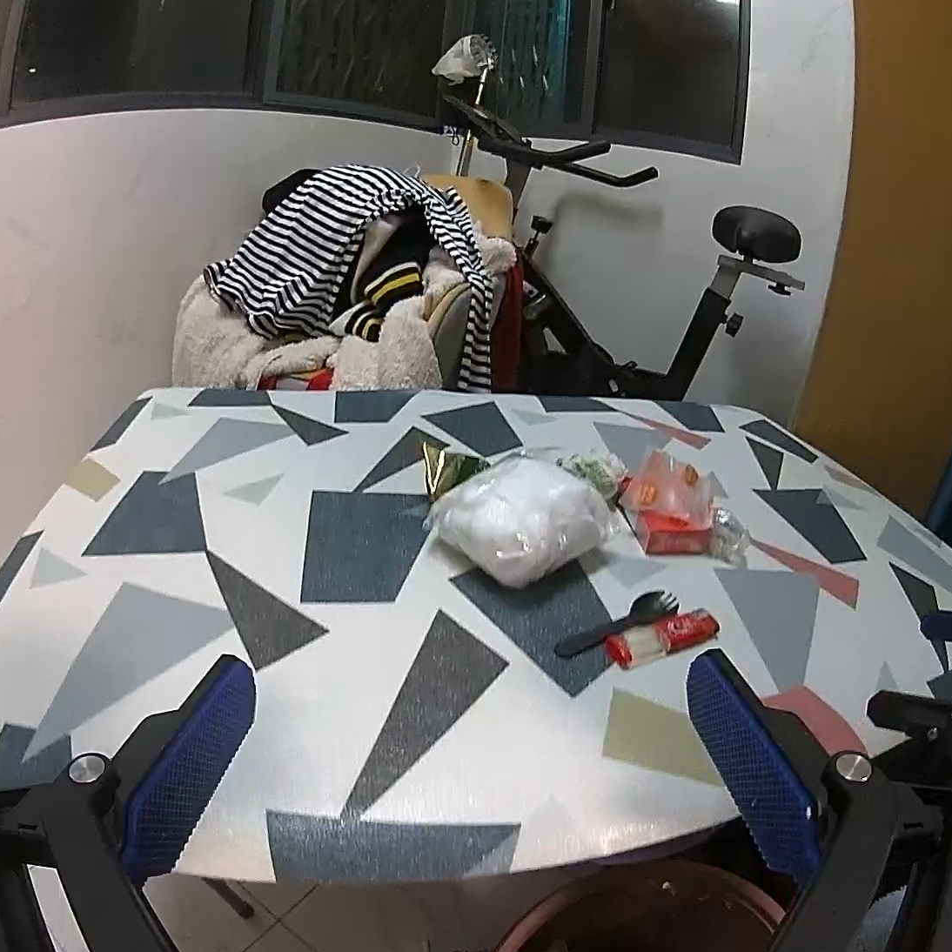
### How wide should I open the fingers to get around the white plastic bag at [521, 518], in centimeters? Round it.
I'd estimate 11 cm.

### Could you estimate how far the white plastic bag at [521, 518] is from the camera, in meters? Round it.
About 0.36 m from the camera.

